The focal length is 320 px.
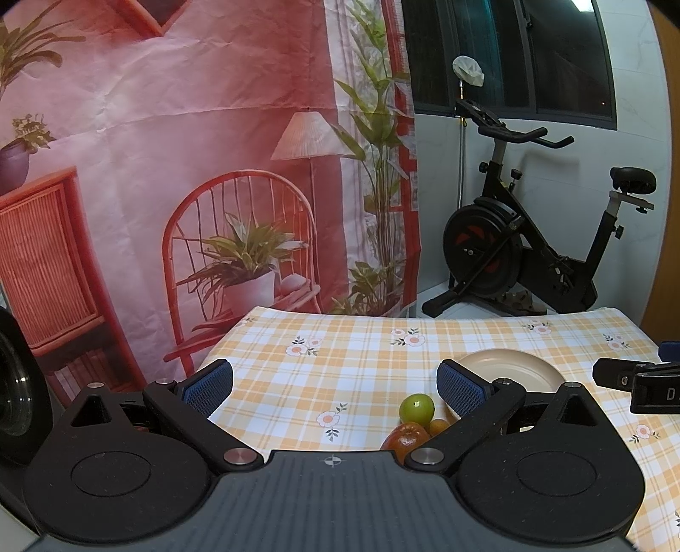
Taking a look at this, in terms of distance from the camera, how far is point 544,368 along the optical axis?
1.318 feet

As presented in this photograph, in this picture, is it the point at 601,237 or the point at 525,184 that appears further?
the point at 525,184

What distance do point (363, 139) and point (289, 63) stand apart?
324 mm

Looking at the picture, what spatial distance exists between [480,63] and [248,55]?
1.624 m

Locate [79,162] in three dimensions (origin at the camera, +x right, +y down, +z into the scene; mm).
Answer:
(-446, -220, 393)

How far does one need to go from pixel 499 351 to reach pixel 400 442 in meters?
0.256

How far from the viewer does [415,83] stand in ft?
4.936

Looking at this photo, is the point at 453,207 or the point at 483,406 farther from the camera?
the point at 453,207

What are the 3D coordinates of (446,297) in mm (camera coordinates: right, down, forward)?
(596, 54, 1596)

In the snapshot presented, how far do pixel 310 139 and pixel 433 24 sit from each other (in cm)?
154.6

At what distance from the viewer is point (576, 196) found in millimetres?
1122

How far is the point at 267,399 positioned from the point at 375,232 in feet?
2.285

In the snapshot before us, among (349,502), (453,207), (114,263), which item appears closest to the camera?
(349,502)

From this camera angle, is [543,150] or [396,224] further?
[543,150]

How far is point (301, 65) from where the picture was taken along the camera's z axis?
64.7 cm

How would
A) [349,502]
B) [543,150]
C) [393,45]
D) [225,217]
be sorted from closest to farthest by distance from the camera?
[349,502]
[225,217]
[393,45]
[543,150]

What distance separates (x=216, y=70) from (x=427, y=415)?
72.6 centimetres

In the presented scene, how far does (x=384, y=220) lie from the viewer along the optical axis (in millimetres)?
1018

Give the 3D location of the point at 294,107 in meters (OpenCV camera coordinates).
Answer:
(-0.092, -0.434, 0.676)

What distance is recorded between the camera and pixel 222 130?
1.890 ft

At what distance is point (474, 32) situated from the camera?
52.76 inches

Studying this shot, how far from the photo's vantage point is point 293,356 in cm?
54.4

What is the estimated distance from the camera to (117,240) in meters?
0.489
